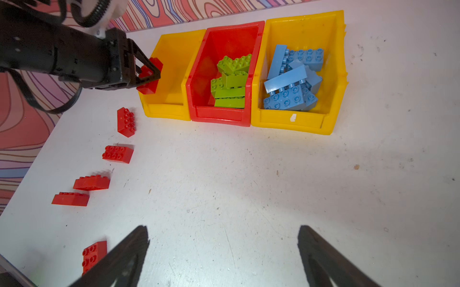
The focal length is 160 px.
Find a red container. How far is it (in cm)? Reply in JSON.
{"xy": [232, 41], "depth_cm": 33.8}
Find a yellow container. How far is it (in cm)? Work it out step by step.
Position in the image: (315, 31)
Endpoints: (294, 130), (308, 15)
Size in pixels = sqrt((308 - 294)**2 + (130 - 15)**2) = 116 px
Real size ~ 18.2 cm
Depth = focal length * real size / size in pixels = 160 * 18.2 / 116 = 25.1 cm
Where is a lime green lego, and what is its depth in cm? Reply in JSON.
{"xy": [216, 82], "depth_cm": 34.7}
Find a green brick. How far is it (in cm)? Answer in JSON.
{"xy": [224, 103], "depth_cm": 30.5}
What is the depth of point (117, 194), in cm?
34.5
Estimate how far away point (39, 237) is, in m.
0.365
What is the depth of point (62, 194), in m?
0.352
